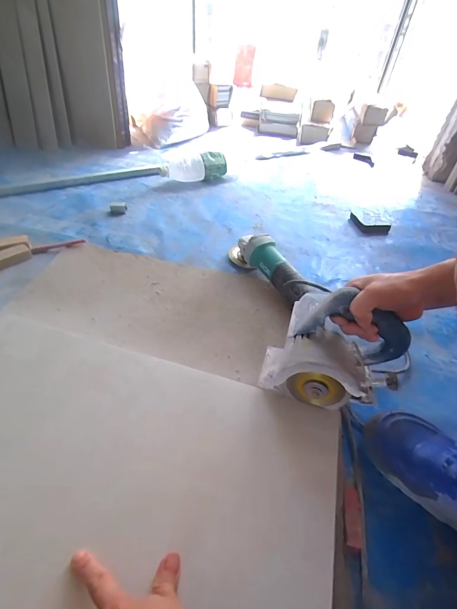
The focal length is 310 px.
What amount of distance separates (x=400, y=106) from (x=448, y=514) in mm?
2404

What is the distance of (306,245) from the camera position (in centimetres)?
90.4

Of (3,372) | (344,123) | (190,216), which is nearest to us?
(3,372)

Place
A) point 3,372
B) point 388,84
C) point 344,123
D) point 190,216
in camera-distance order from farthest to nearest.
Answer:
point 388,84 → point 344,123 → point 190,216 → point 3,372

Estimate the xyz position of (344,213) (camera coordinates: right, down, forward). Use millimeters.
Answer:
(392, -309, 1040)

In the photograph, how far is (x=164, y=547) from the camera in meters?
0.362

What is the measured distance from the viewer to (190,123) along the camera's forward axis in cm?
138.4

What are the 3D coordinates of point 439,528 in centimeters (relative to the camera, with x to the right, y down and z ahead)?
(28.4, 30.2, 41.5)

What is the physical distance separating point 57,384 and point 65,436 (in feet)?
0.288

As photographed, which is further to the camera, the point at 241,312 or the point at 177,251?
the point at 177,251

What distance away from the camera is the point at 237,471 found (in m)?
0.433

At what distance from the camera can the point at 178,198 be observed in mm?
1059

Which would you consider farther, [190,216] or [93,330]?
[190,216]

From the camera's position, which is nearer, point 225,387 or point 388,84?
point 225,387

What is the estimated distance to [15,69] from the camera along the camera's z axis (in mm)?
1183

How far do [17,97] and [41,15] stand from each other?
30.0 centimetres

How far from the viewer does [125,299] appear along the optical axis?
27.24 inches

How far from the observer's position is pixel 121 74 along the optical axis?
1138 millimetres

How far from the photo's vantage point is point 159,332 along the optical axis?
24.87 inches

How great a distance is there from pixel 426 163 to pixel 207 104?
3.423ft

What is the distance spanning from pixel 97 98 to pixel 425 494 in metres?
1.550

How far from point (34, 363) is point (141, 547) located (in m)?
0.310

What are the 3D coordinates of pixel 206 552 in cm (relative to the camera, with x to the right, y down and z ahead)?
(-2.6, 29.5, 36.6)
